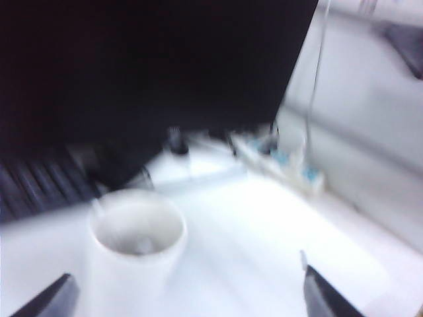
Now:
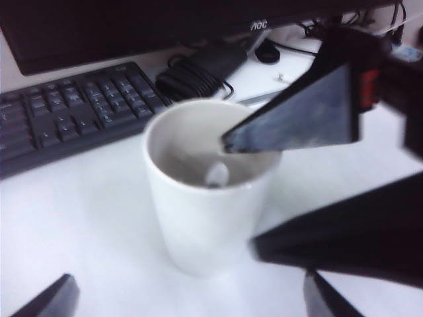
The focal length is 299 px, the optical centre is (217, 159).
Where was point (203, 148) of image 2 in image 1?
[132, 227]
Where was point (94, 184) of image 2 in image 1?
[23, 259]
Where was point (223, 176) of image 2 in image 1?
[147, 246]
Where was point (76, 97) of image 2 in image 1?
[8, 178]
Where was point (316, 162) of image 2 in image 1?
[213, 236]
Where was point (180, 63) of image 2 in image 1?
[107, 152]
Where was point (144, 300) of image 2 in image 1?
out of view
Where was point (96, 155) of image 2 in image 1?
[25, 232]
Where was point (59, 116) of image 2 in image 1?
out of view
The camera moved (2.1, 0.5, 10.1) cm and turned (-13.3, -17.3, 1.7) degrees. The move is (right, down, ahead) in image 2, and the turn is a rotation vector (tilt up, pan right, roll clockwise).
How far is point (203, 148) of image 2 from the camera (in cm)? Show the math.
Match in image 1: (132, 227)
Lens distortion: small
Corrected for the turn = (132, 227) rotated by (13.3, 17.3, -1.7) degrees = (227, 156)
Disparity in x = 227 - 203 = 24 px
Pixels from centre = 227 - 217 = 10 px
Depth = (focal length * move right - pixels from centre * move ahead) / disparity = (299 * 2.1 - 10 * 10.1) / 24 = (627.9 - 101) / 24 = 526.9 / 24 = 22.0 cm
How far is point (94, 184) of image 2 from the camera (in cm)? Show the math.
Match in image 1: (23, 259)
Lens distortion: small
Corrected for the turn = (23, 259) rotated by (13.3, 17.3, -1.7) degrees = (140, 182)
Disparity in x = 140 - 94 = 46 px
Pixels from centre = 140 - 217 = -77 px
Depth = (focal length * move right - pixels from centre * move ahead) / disparity = (299 * 2.1 - (-77) * 10.1) / 46 = (627.9 - (-777.7)) / 46 = 1405.6 / 46 = 30.6 cm
